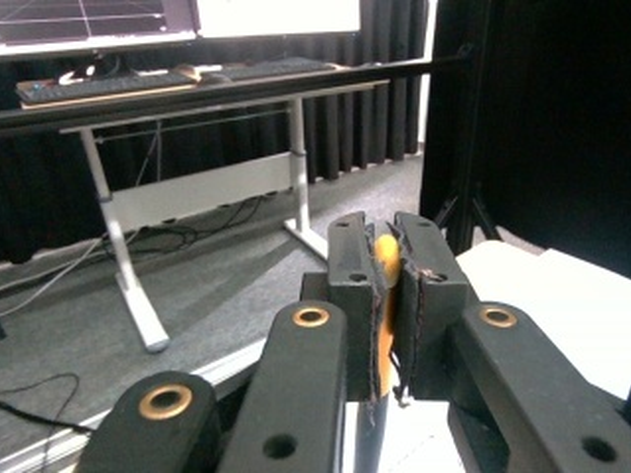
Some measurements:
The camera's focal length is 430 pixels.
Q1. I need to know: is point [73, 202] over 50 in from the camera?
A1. Yes

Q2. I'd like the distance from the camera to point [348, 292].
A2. 7.8 cm

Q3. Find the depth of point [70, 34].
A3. 122.2 cm

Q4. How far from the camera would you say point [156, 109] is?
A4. 91.5 cm

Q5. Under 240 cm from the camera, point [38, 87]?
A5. Yes

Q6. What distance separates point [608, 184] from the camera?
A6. 112.0 cm

